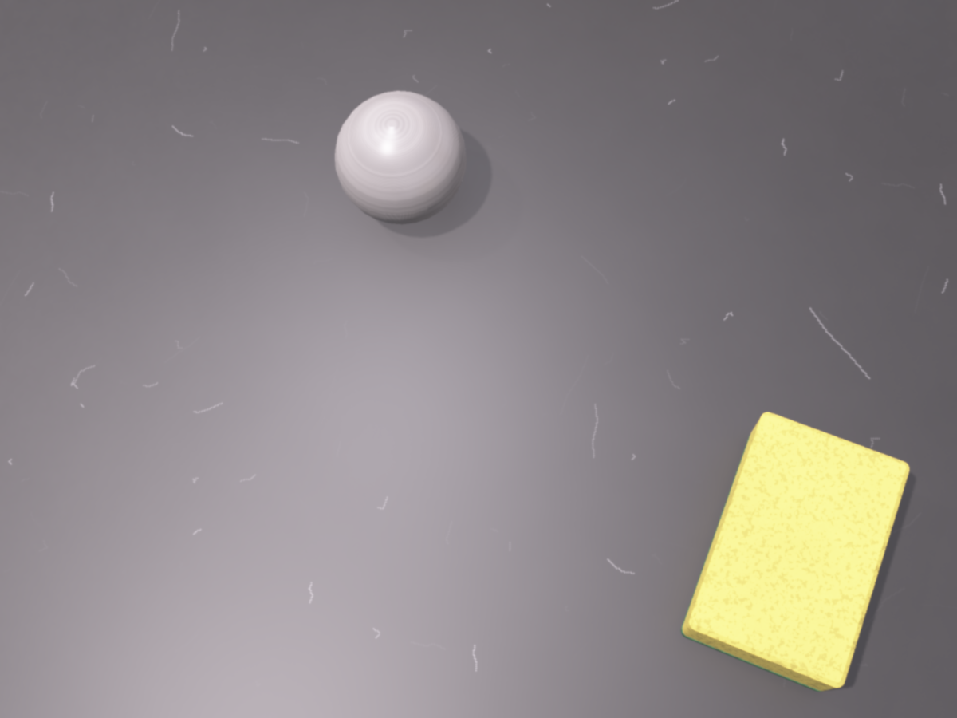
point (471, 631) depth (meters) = 0.525
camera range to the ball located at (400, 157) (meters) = 0.539
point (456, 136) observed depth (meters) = 0.558
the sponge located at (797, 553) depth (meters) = 0.490
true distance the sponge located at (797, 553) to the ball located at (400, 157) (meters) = 0.258
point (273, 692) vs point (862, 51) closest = point (273, 692)
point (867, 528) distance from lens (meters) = 0.492
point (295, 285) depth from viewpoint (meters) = 0.589
